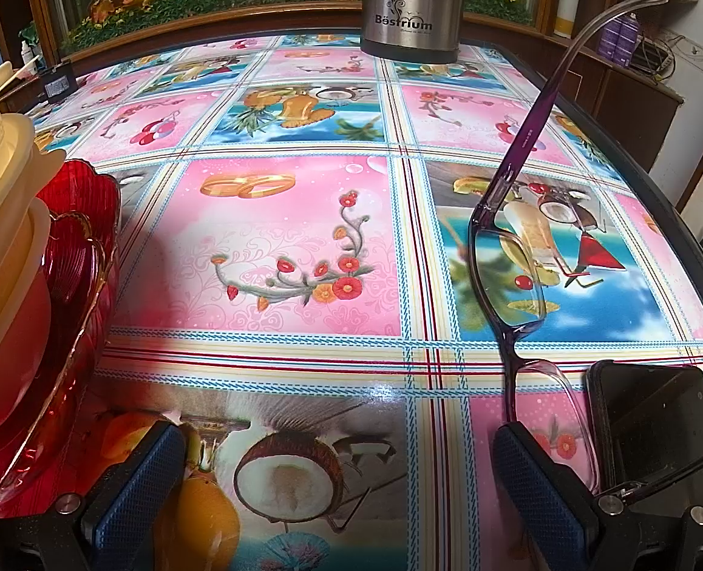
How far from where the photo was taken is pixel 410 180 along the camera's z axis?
0.204 meters

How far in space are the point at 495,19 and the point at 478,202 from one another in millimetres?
1240

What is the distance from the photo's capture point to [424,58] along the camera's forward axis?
378 mm

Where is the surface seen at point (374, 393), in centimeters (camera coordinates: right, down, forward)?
(0.8, 3.6, 12.2)

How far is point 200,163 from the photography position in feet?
0.710

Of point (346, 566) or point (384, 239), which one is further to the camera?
point (384, 239)

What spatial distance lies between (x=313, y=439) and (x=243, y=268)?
3.21 inches

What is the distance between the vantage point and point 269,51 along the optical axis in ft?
1.356

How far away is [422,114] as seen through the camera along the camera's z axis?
271mm

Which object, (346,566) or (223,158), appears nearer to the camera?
(346,566)

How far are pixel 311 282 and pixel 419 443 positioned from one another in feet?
0.254

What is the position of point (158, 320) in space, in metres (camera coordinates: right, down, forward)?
(-0.080, 0.013, 0.139)

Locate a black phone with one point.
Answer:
(660, 431)

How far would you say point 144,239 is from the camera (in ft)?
0.559

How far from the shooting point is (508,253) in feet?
0.552

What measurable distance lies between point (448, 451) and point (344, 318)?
6.2 centimetres

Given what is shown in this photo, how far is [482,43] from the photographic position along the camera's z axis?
48.7cm

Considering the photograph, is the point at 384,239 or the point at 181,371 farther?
the point at 384,239
